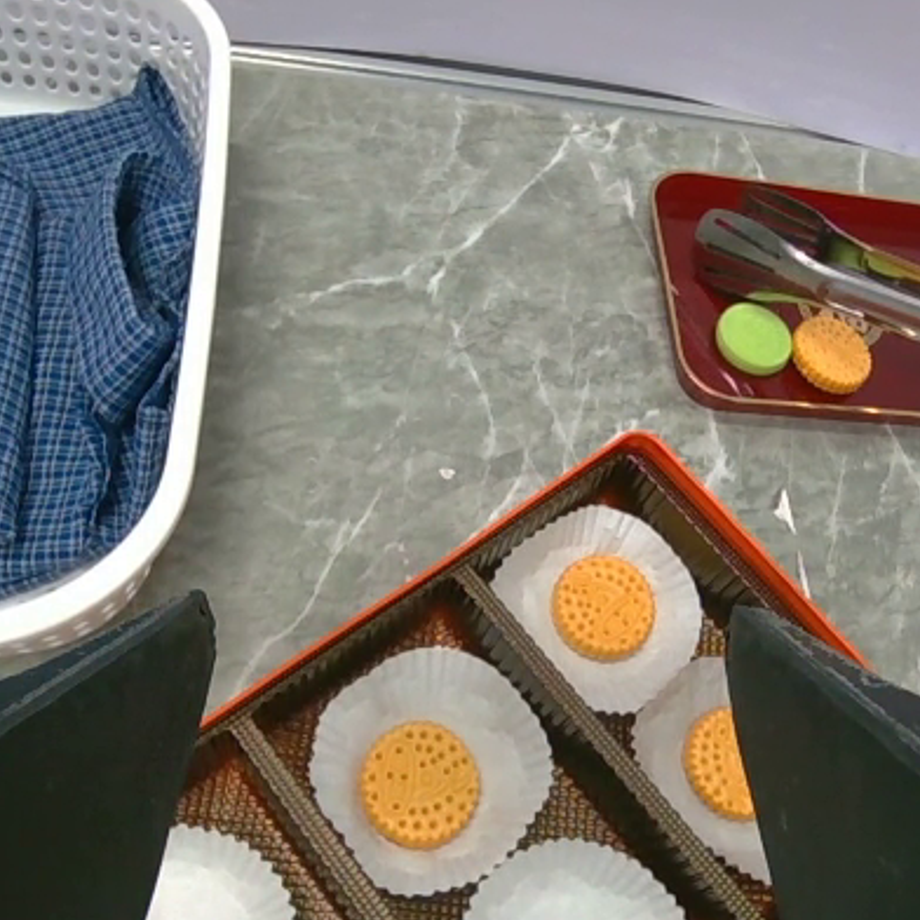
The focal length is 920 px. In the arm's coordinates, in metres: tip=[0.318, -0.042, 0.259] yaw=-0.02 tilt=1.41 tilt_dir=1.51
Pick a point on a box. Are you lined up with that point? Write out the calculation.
Box: pixel (430, 583)
Where the gripper would land, going straight down: (360, 859)
Offset right in the picture ≈ 0.017 m
Offset up in the picture ≈ 0.102 m
Picture right, in the arm's axes = (cos(yaw), sin(yaw)) = (cos(-0.02), sin(-0.02)) = (1.000, -0.020)
Picture up, in the arm's axes = (-sin(yaw), cos(yaw)) = (0.020, 1.000)
Move = offset right · picture right + offset up · picture up = 0.017 · (1.000, -0.020) + 0.102 · (0.020, 1.000) = (0.019, 0.102) m
New position = tip + move = (0.318, -0.042) + (0.019, 0.102) = (0.337, 0.060) m
Distance to move = √(0.019² + 0.102²) = 0.104 m
Lined up (within 0.02 m)? 0.104 ≥ 0.02, so no
